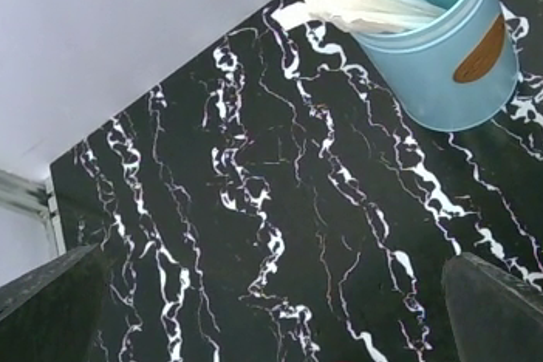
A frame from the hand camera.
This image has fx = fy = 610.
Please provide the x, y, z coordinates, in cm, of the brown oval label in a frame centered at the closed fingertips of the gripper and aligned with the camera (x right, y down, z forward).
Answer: (14.9, -11.2, 28.6)
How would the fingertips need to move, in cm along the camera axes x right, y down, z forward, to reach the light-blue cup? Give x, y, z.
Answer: (12.5, -10.3, 28.1)
